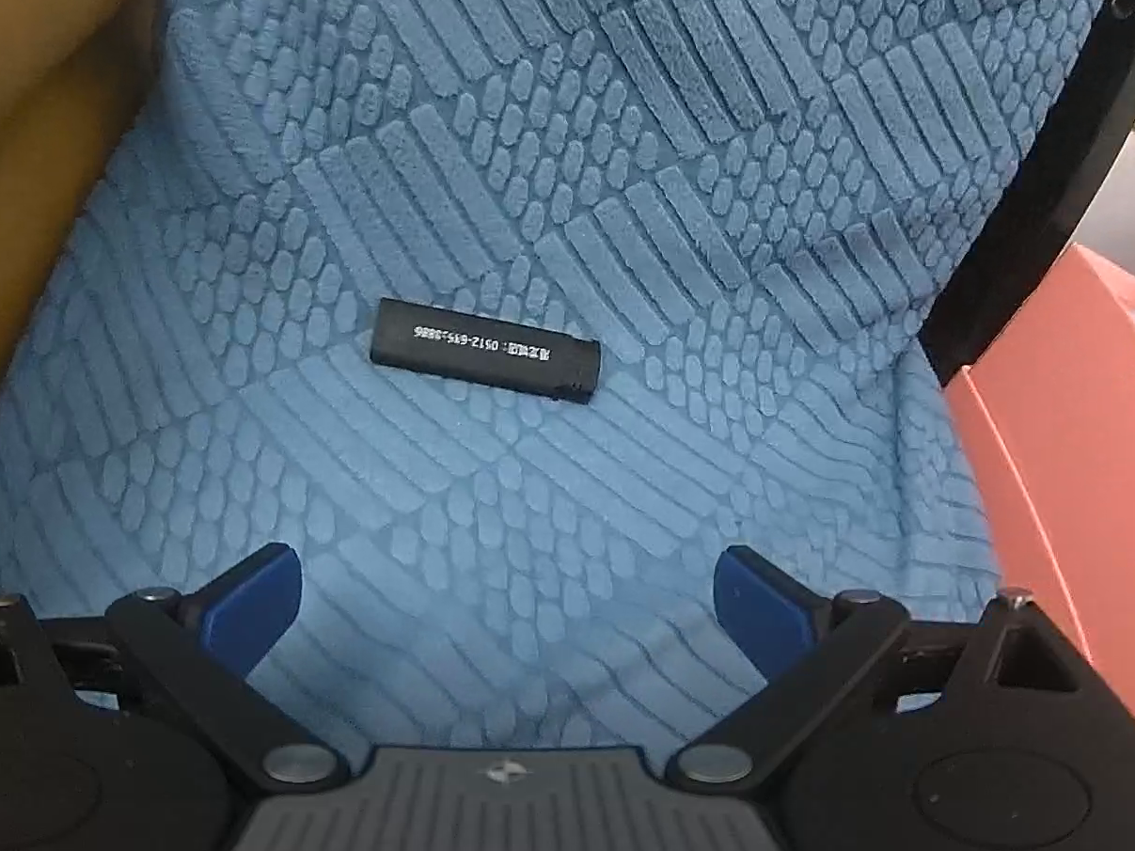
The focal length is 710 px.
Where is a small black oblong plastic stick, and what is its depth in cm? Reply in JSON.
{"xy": [485, 360], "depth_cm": 24.3}
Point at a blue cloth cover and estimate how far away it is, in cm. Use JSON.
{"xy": [605, 83], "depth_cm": 21.9}
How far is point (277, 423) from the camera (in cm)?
20.9
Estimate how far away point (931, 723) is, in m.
0.060
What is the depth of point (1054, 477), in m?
0.233
